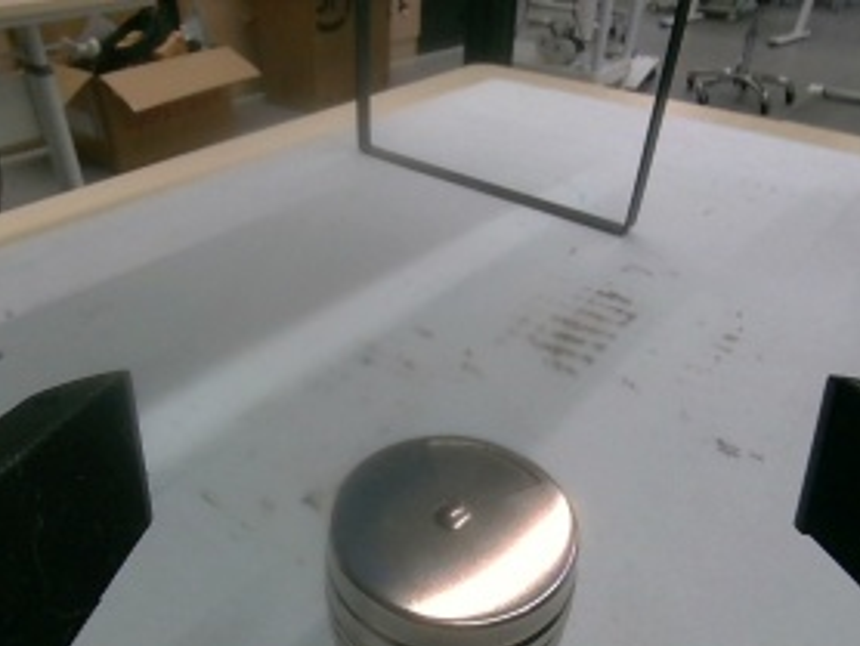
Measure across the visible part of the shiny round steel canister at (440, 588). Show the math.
Actual span ≈ 3.6 cm
Endpoints: (329, 588), (570, 588)
Span in the image = 570 - 329 = 241 px
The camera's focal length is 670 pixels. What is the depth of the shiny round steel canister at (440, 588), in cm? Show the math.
Depth = focal length × actual span / span in the image = 670 × 3.6 / 241 = 10.0 cm
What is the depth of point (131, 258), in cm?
33.9
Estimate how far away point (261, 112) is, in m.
2.73
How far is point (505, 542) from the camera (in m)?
0.10
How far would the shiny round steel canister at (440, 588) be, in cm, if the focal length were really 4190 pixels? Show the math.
Depth = focal length × actual span / span in the image = 4190 × 3.6 / 241 = 62.6 cm
